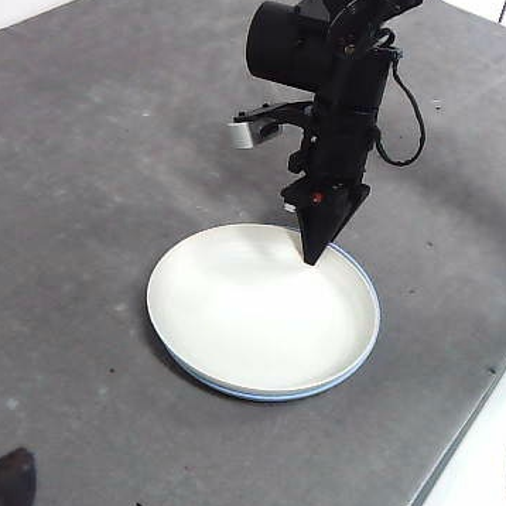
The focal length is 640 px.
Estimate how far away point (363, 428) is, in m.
0.523
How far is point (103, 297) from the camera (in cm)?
59.1
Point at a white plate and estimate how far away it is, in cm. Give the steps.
Pixel: (262, 325)
Edge pixels: (148, 283), (374, 340)
Size in the image = √((374 − 148)² + (340 − 283)²) = 233 px
True size ≈ 20.6 cm
Distance from the camera = focal length × true size / size in the image = 640 × 20.6 / 233 = 56.6 cm
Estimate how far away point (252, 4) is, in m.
0.989
